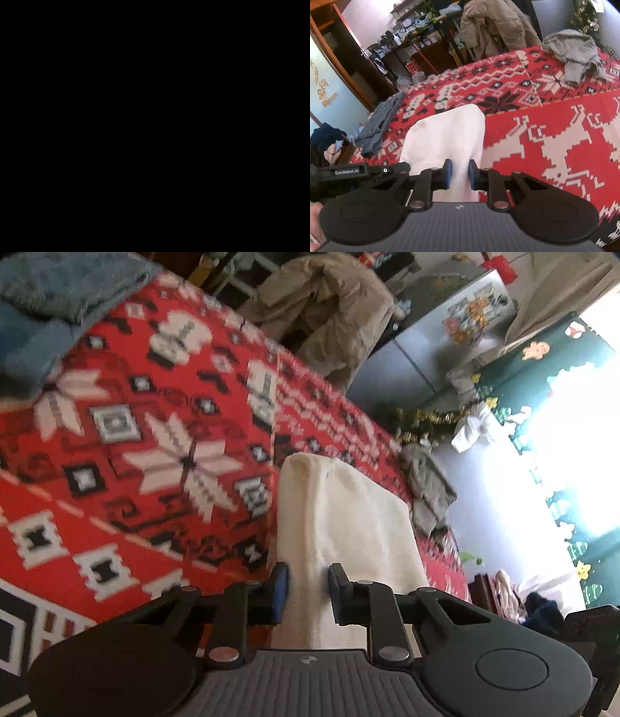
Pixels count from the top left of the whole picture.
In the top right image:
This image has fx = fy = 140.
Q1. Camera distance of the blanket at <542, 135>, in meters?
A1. 0.197 meters.

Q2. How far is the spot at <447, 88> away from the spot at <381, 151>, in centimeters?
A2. Somewhere around 28.5 centimeters.

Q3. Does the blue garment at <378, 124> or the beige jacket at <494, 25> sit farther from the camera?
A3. The beige jacket, I'd say.

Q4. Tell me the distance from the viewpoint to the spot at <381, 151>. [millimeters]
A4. Estimated at 378 millimeters.

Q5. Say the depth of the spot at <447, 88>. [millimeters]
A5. Approximately 448 millimeters.

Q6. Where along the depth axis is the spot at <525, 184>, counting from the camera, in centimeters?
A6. It's 6.8 centimeters away.

